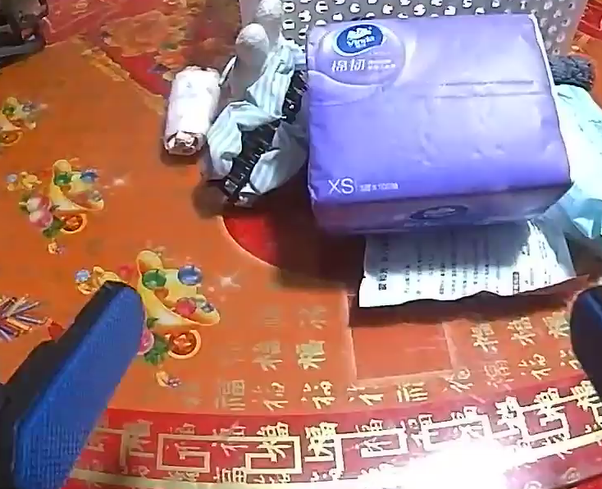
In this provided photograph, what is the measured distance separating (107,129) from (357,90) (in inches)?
8.46

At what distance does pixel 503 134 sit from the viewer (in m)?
0.205

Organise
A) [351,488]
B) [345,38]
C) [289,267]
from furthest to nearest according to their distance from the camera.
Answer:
[289,267] → [345,38] → [351,488]

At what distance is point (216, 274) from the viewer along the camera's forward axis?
0.272m

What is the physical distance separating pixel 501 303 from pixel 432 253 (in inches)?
1.89

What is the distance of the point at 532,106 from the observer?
20.5 centimetres

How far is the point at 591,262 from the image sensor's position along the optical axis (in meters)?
0.267

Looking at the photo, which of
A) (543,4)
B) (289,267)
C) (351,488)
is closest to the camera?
(351,488)

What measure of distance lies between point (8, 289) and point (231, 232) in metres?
0.140

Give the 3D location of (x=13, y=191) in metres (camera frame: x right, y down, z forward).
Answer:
(-0.199, -0.026, 0.307)

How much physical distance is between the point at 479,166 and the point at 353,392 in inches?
4.63

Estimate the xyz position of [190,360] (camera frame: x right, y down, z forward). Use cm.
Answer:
(-5.4, 5.8, 23.9)

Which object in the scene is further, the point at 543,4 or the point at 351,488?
the point at 543,4

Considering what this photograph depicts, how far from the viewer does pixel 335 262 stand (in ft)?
0.906

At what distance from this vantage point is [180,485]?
0.655 feet

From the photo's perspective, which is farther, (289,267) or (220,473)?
(289,267)

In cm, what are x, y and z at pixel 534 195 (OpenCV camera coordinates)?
(10.5, -1.9, 21.0)

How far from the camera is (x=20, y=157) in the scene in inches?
12.91

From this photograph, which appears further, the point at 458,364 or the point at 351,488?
the point at 458,364

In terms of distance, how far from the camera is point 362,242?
0.933 ft

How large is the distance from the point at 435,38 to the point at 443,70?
0.73 inches

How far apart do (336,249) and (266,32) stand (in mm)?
131

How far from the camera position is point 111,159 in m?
0.329
